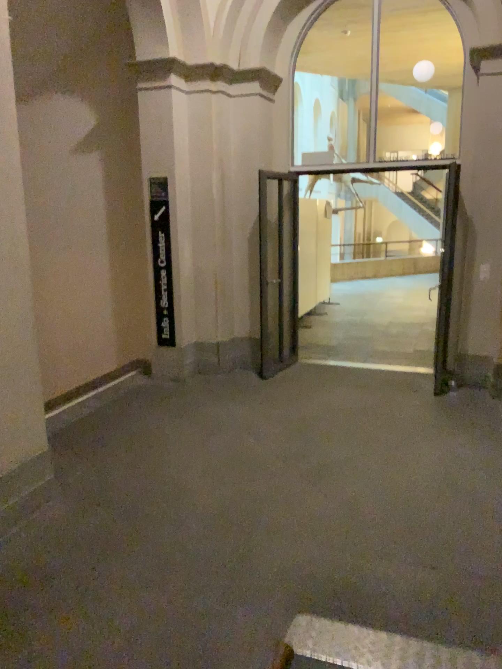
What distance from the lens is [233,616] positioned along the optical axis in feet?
8.02

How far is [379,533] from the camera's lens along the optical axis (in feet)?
10.1

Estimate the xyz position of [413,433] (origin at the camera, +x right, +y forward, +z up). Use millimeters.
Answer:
(1268, 4395, -798)

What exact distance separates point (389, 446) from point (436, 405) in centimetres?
105

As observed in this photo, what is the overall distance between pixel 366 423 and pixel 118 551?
2399mm

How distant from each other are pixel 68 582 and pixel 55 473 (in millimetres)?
1187

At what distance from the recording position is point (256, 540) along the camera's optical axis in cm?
301

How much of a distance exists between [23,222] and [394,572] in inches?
107

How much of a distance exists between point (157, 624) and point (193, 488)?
47.0 inches

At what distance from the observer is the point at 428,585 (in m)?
2.64

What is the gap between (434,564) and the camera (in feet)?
9.18

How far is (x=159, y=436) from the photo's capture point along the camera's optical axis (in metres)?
4.42

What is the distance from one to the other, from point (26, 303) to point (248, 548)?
5.99 ft

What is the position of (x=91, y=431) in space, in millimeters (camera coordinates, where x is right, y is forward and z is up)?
(-1303, 4531, -801)

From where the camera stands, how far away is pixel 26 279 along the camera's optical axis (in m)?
3.15

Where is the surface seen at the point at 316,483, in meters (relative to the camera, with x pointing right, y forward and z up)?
(0.42, 3.64, -0.98)

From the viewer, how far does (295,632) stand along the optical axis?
2.33 meters

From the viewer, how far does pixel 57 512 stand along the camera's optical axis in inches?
130
